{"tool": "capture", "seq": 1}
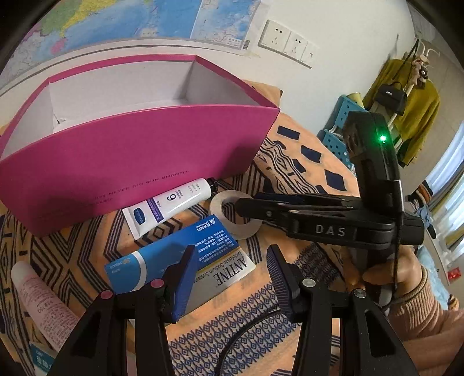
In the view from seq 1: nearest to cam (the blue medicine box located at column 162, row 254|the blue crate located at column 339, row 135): blue medicine box
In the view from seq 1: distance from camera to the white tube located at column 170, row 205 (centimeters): 16.4
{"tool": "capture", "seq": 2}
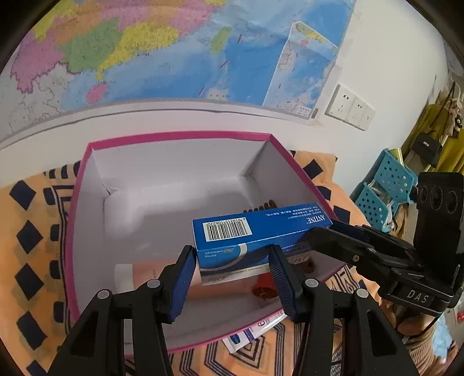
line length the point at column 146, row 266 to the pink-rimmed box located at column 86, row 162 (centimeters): 14.8
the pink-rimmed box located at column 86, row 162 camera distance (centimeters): 15.9
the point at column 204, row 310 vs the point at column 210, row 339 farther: point at column 204, row 310
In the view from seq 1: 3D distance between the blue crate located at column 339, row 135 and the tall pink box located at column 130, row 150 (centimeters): 93.0
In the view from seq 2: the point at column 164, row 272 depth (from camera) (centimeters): 8.6
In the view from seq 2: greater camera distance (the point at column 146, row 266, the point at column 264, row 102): point at column 264, row 102
